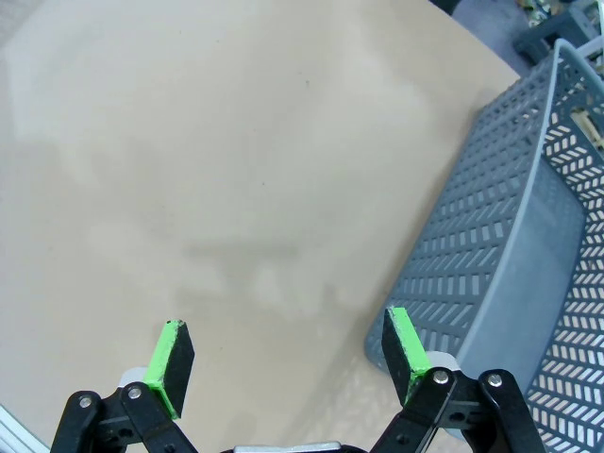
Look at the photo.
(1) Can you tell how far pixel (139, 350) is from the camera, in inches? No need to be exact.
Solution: 9 in.
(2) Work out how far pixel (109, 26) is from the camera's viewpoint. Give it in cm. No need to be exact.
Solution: 24 cm.
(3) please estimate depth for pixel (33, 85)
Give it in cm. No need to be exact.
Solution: 22 cm.
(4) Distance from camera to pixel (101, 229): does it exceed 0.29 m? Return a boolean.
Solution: False
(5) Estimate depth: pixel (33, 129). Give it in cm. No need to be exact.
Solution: 22 cm.
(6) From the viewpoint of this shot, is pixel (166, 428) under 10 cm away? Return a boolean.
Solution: True
